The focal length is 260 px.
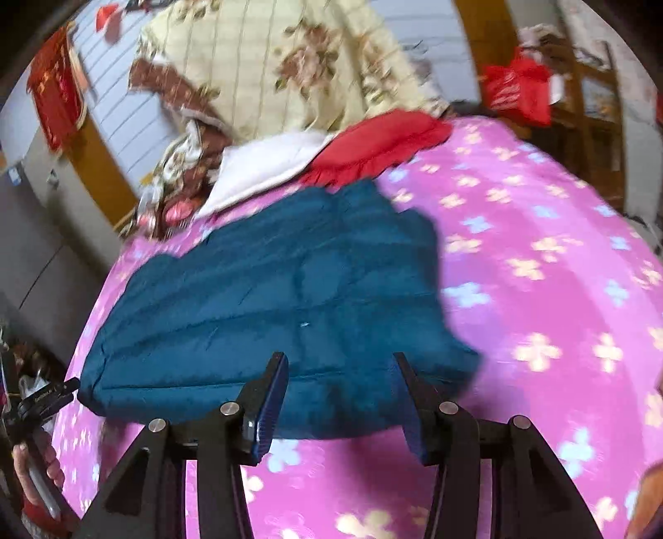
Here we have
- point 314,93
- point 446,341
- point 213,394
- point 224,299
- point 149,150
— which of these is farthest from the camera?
point 149,150

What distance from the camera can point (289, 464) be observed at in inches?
7.28

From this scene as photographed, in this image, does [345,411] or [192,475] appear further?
[192,475]

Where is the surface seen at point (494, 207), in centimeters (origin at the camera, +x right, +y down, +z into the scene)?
(23.8, -12.7, 30.9)

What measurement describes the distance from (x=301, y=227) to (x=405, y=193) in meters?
0.230

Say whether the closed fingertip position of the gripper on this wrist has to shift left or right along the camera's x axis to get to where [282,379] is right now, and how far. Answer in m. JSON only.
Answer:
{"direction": "left", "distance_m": 0.023}

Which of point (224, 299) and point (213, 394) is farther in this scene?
point (224, 299)

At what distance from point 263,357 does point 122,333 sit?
0.852ft

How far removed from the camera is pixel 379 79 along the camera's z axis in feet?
1.992

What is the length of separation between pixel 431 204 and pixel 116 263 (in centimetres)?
111.7

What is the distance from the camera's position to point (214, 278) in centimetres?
25.1

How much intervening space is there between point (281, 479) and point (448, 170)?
0.532 metres

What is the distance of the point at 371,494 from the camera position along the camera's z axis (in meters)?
0.150

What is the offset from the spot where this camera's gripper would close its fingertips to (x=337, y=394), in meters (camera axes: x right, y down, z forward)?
(0.001, 0.034, 0.039)

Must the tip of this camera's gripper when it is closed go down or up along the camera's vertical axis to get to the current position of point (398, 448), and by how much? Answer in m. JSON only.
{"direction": "down", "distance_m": 0.085}

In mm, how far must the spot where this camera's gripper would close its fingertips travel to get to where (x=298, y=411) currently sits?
71

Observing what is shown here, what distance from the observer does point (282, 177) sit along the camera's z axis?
1.917ft

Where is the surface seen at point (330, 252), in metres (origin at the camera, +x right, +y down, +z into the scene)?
(-0.003, -0.036, 0.226)

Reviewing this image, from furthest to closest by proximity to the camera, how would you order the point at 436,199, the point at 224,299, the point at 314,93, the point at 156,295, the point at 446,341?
the point at 314,93
the point at 436,199
the point at 156,295
the point at 224,299
the point at 446,341

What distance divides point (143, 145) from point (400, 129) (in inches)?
47.26

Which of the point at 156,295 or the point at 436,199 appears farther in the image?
the point at 436,199

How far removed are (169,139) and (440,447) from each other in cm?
136.6

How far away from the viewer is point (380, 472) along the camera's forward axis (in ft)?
0.529

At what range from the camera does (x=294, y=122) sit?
0.776 meters

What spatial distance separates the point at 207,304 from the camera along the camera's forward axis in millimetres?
232

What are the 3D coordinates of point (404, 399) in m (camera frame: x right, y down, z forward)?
(0.026, 0.039, 0.087)

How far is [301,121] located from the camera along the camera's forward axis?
0.763 metres
